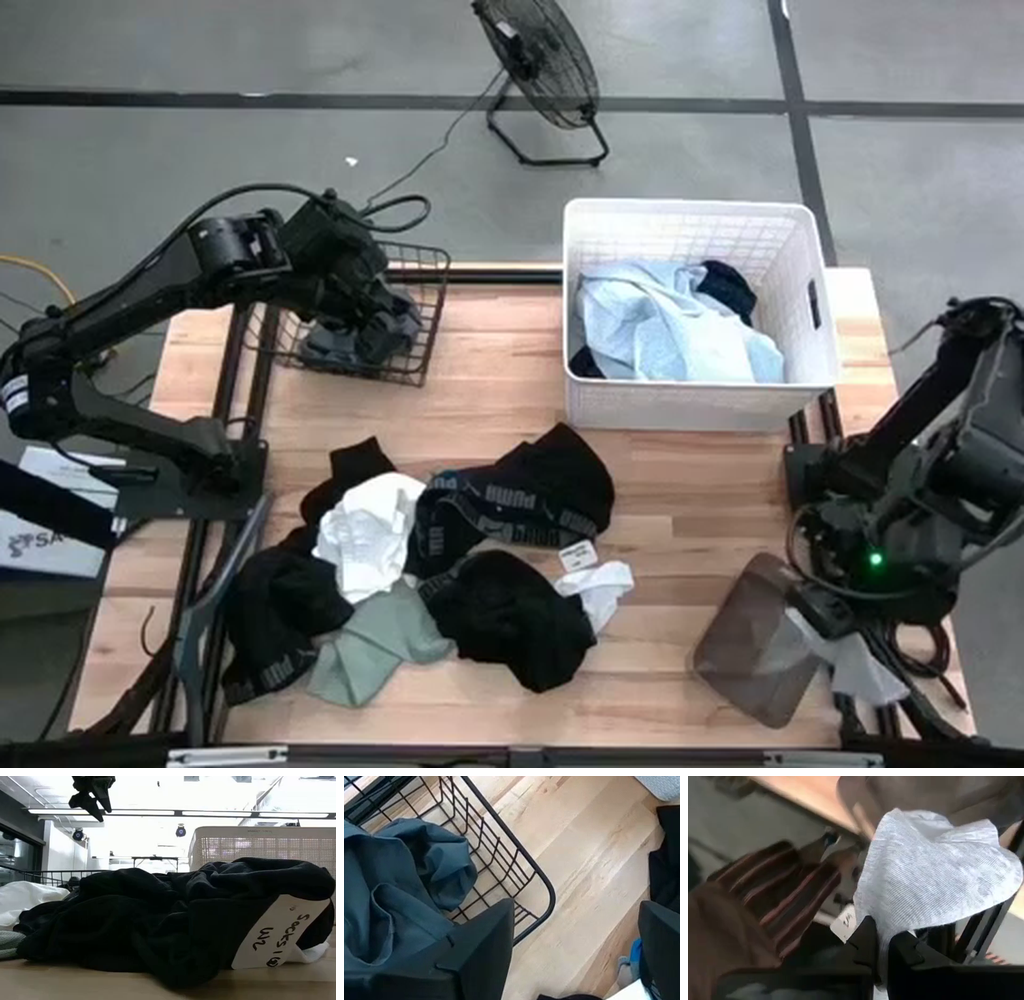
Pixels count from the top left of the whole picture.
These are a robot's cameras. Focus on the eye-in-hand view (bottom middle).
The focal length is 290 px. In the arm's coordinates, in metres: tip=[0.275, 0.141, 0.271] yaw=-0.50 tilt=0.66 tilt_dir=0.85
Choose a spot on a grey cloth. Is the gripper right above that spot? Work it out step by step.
Grey cloth: at (387, 882)
Spot straight below the gripper: (525, 943)
Gap right in the image ≈ -0.129 m
Gap up in the image ≈ 0.046 m
Image right, in the arm's axes = (cos(yaw), sin(yaw)) = (cos(-0.50), sin(-0.50)) = (0.878, -0.479)
Image up, in the arm's axes = (-sin(yaw), cos(yaw)) = (0.479, 0.878)
Move = gap right × image right + gap up × image up = -0.129 × (0.878, -0.479) + 0.046 × (0.479, 0.878) = (-0.091, 0.102) m
New position = tip + move = (0.275, 0.141) + (-0.091, 0.102) = (0.184, 0.243) m
Length of the move = √((-0.091)² + 0.102²) = 0.137 m
Lined up (within 0.02 m)? 0.137 ≥ 0.02, so no
